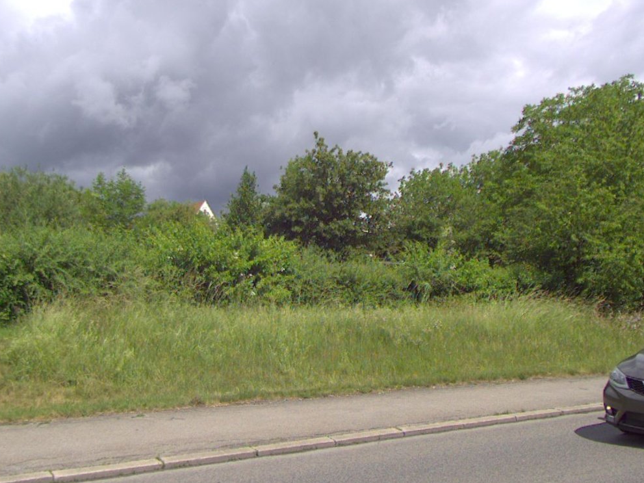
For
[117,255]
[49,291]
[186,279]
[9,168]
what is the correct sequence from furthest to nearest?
[9,168], [186,279], [117,255], [49,291]

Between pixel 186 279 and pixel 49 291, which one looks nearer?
pixel 49 291

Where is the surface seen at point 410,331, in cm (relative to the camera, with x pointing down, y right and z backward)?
(203, 205, -1525)

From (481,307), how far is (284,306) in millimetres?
5843

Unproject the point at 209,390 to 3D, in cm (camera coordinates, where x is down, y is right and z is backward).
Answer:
(217, -171, -950)

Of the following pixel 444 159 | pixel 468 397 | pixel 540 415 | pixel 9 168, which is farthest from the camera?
pixel 444 159

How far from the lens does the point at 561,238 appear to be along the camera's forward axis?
23592 millimetres

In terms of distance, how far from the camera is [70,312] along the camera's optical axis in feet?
38.1

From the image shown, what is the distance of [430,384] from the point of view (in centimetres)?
1086

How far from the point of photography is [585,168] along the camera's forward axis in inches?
1076

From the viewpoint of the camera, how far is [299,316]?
14.4m

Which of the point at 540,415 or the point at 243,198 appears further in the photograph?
the point at 243,198

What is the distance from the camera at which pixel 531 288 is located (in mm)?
22716

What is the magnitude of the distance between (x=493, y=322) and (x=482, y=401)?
8.01m

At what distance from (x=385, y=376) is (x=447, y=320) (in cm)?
605

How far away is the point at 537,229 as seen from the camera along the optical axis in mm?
22763

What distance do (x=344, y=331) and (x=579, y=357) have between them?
18.3 ft

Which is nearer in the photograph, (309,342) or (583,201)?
(309,342)

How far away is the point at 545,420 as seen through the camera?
27.8 ft

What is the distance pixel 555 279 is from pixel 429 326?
367 inches

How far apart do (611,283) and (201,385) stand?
1613cm

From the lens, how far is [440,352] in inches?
576

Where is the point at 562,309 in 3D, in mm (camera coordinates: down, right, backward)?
(1889, 6843, -19103)
